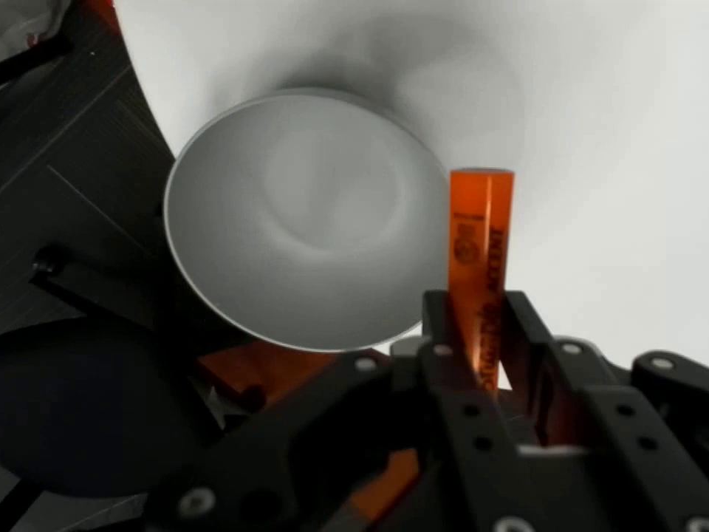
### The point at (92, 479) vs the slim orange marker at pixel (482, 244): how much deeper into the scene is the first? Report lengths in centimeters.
93.4 centimeters

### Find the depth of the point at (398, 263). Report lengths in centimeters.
36.2 centimeters

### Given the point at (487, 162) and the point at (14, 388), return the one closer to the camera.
The point at (487, 162)

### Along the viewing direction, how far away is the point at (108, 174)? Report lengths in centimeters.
121.2 centimeters

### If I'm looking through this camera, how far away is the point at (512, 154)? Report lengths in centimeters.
33.9 centimeters

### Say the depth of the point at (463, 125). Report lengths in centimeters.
33.1 centimeters

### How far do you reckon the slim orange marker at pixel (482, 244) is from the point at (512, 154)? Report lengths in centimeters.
20.8 centimeters

